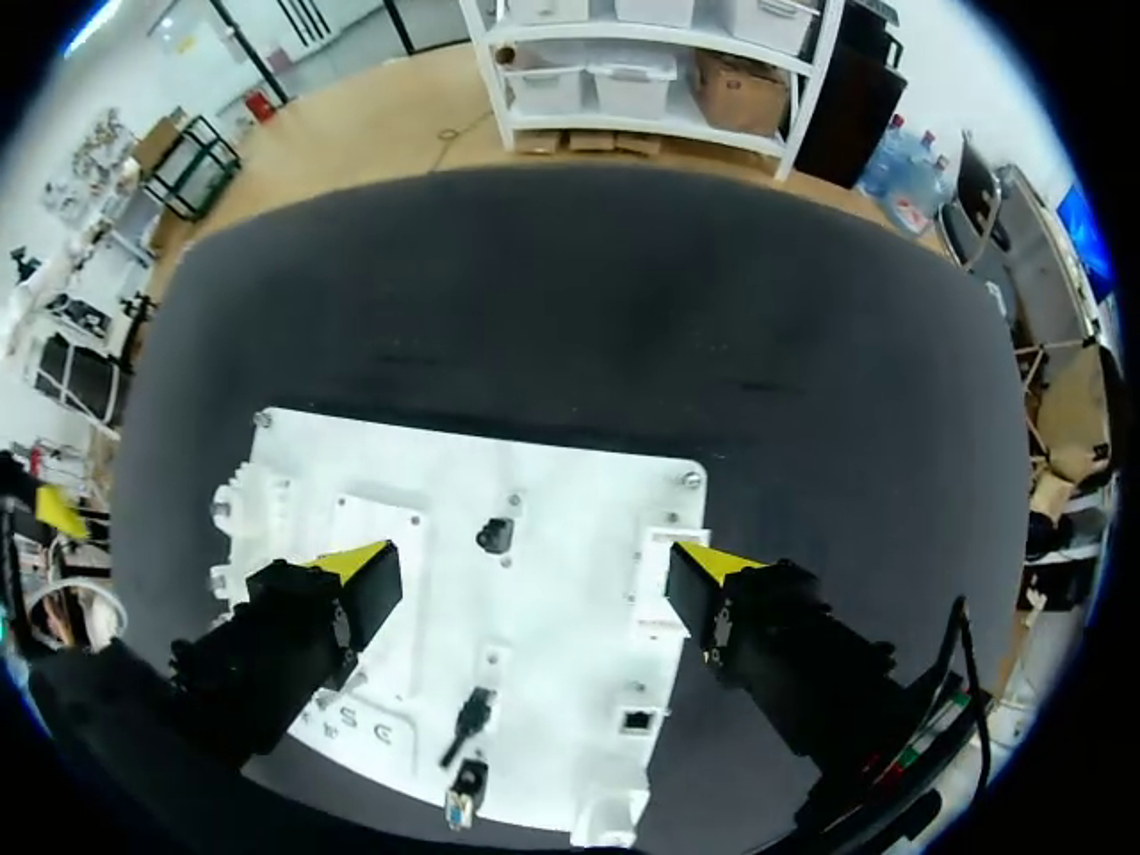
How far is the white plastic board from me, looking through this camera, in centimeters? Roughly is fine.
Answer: 18 centimeters
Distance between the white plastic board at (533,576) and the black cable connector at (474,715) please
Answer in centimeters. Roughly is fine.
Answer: 8 centimeters
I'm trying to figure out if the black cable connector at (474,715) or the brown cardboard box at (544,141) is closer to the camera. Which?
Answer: the black cable connector
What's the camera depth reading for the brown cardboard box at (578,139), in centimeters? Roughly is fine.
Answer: 111 centimeters
